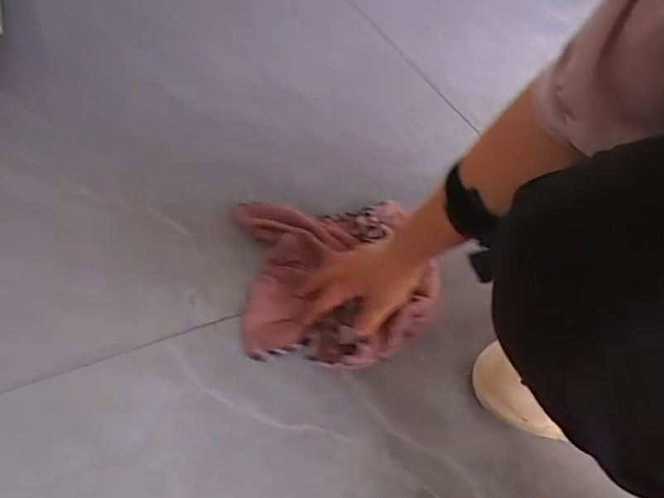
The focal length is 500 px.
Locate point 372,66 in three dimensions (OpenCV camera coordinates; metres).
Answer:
(0.080, -0.356, 0.983)

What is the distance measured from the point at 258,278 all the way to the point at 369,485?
0.832ft

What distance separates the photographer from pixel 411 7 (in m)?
0.749

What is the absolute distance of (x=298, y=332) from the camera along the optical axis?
550 millimetres

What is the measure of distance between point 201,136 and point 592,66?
2.043ft

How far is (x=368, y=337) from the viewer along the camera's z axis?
534mm

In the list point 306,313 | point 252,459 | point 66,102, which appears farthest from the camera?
point 66,102

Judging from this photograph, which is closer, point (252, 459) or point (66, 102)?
point (252, 459)

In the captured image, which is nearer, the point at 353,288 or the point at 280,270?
the point at 353,288

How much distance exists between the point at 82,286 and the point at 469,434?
0.451 m

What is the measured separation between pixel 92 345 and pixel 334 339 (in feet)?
0.855

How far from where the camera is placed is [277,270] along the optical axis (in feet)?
1.949

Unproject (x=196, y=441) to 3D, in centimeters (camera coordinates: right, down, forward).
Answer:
(-12.8, 18.1, 47.5)

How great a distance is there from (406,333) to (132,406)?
0.953 ft

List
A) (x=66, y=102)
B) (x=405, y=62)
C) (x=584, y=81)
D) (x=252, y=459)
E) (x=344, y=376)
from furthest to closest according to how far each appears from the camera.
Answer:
(x=405, y=62) → (x=66, y=102) → (x=344, y=376) → (x=252, y=459) → (x=584, y=81)

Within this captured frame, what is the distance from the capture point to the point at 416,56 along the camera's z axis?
932 mm

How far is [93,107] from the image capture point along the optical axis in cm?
81.2

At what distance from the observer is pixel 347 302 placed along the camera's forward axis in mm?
538

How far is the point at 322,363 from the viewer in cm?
52.5

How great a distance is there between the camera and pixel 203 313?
1.891 feet

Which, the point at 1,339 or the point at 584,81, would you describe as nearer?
the point at 584,81

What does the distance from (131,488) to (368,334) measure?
263 millimetres

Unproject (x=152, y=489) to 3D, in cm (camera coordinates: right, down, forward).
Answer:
(-15.9, 21.3, 44.6)
